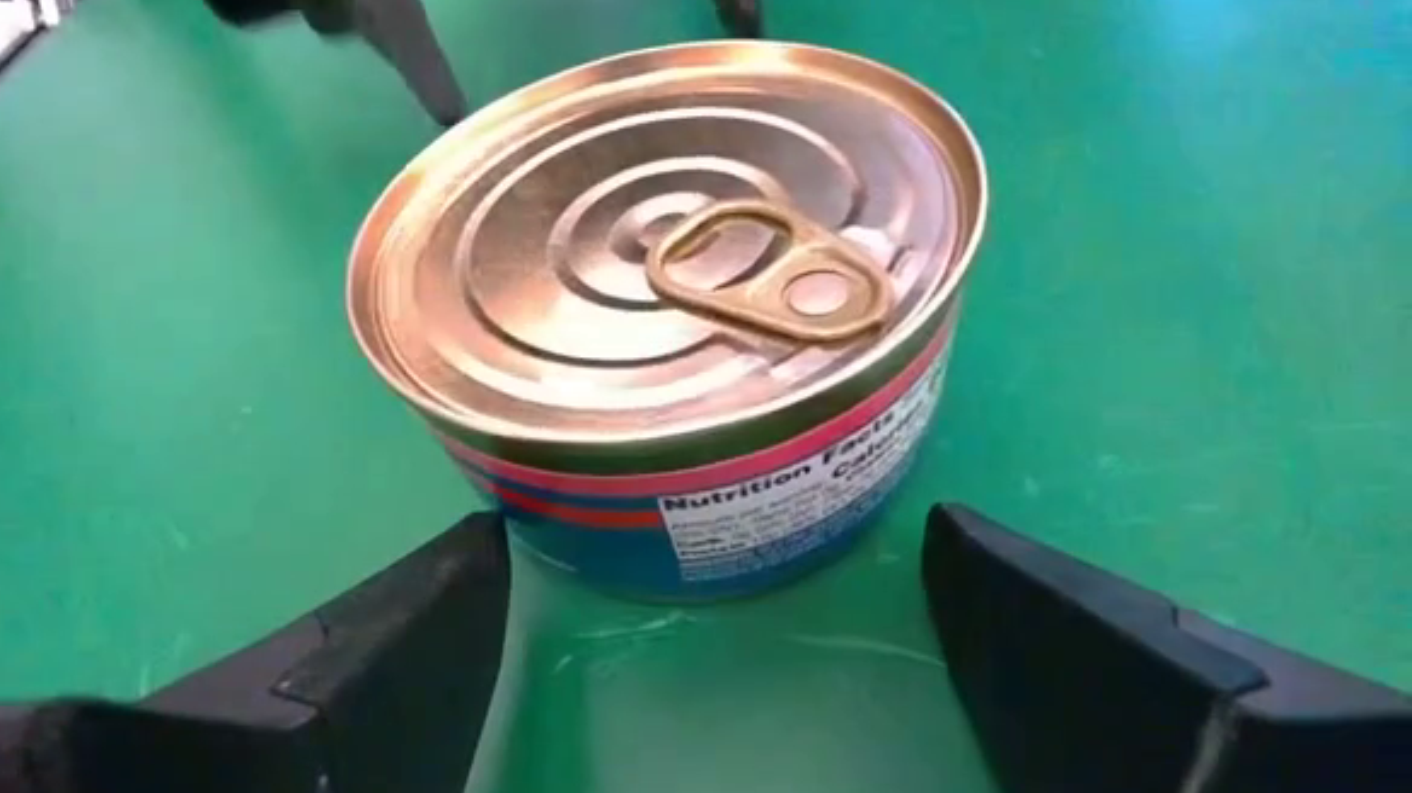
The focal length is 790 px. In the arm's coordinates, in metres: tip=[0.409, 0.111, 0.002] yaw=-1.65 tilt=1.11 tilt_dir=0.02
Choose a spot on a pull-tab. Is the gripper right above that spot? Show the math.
Pull-tab: at (779, 267)
Going straight down, the gripper lands at: (722, 541)
Offset right in the picture ≈ 0.013 m
Offset up in the picture ≈ 0.013 m
Picture right, in the arm's axes = (cos(yaw), sin(yaw)) = (cos(-1.65), sin(-1.65)) = (-0.079, -0.997)
Picture up, in the arm's axes = (-sin(yaw), cos(yaw)) = (0.997, -0.079)
Move = offset right · picture right + offset up · picture up = 0.013 · (-0.079, -0.997) + 0.013 · (0.997, -0.079) = (0.012, -0.014) m
Goal = tip + move = (0.409, 0.111) + (0.012, -0.014) = (0.421, 0.097) m
Length of the move = √(0.012² + (-0.014)²) = 0.018 m
Lined up (within 0.02 m)? 0.018 < 0.02, so yes
